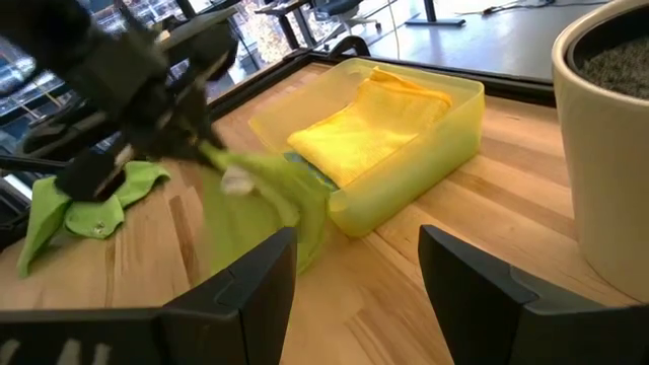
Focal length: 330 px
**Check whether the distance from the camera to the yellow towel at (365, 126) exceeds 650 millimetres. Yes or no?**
No.

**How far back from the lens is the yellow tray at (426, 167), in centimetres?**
The yellow tray at (426, 167) sits about 29.9 centimetres away.

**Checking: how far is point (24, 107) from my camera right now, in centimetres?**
I'd say 214.7 centimetres.

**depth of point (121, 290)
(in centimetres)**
The depth is 37.4 centimetres.

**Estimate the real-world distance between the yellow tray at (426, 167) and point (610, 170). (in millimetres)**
About 158 millimetres.

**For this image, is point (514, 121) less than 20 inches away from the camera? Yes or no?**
Yes.

